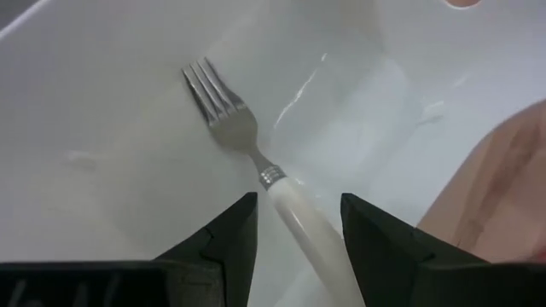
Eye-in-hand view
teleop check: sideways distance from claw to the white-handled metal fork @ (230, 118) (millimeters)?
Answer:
Left: 35 millimeters.
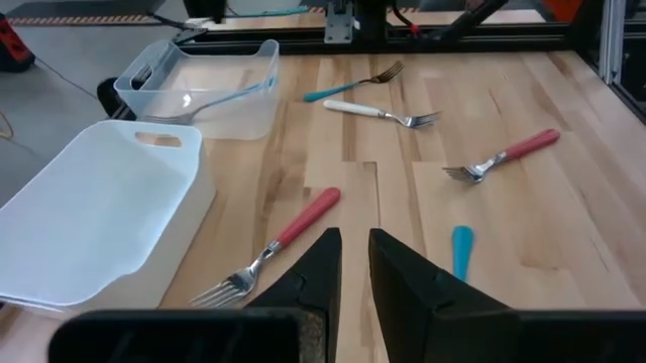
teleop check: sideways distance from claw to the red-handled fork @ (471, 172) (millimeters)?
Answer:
Right: 160 millimeters.
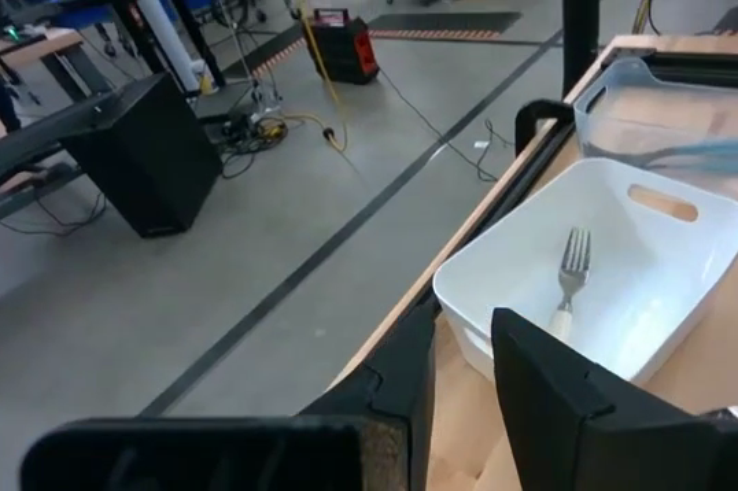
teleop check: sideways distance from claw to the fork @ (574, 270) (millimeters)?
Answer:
Right: 119 millimeters.
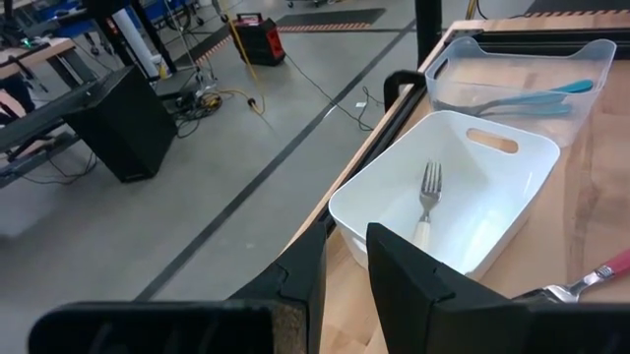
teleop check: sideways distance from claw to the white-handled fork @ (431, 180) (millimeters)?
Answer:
Right: 127 millimeters.
